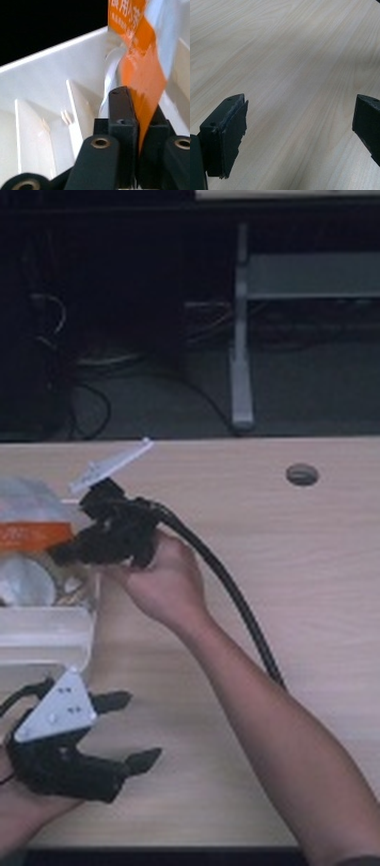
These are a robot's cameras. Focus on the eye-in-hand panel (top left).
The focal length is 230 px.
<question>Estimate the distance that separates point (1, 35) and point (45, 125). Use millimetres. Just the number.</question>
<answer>890</answer>
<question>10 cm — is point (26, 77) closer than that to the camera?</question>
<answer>No.</answer>
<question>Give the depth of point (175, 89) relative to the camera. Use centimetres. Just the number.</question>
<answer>24.2</answer>
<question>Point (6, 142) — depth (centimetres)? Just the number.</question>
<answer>22.6</answer>
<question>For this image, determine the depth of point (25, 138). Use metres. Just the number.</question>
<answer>0.195</answer>
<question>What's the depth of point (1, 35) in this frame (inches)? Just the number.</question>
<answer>39.9</answer>
